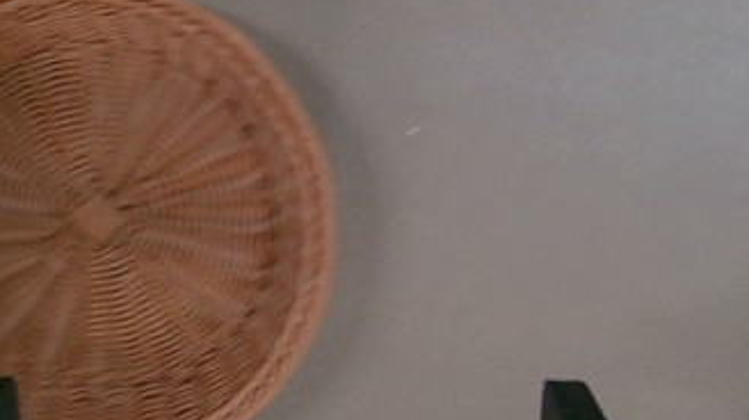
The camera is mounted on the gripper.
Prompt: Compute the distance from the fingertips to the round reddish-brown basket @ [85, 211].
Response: 416 mm

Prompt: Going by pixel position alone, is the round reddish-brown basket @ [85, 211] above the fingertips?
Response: yes

